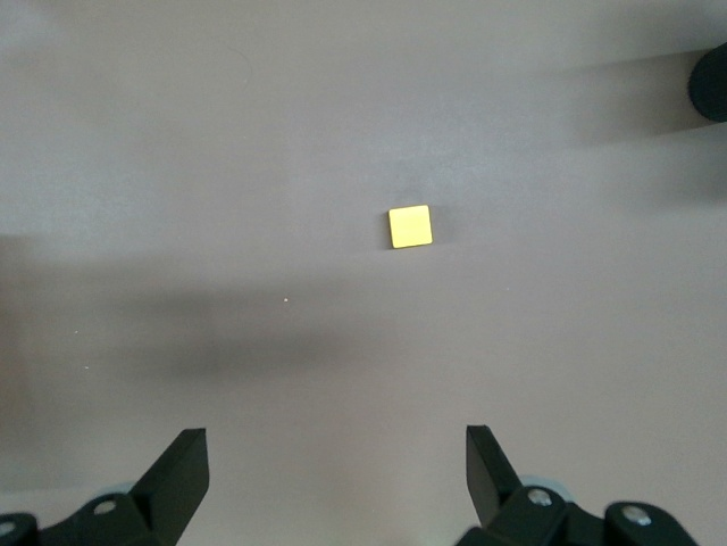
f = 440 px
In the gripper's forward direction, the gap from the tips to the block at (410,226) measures 41.6 cm.
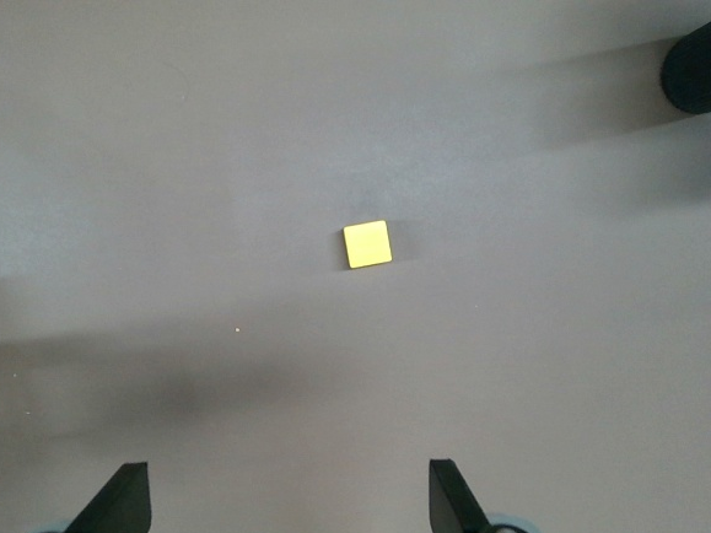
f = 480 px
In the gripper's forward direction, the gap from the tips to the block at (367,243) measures 41.7 cm.
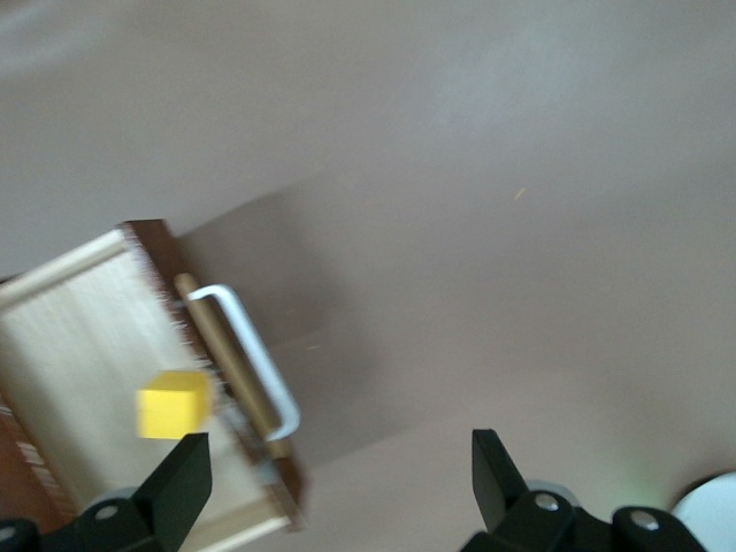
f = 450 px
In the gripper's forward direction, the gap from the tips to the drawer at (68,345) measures 29.1 cm.
